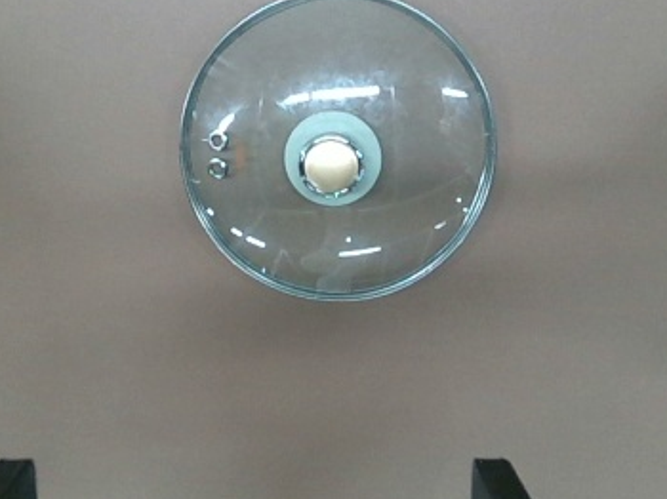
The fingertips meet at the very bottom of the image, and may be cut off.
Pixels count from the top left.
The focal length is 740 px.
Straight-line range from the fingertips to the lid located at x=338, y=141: 38 cm.
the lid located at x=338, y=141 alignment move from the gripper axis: Right: 3 cm, up: 7 cm.
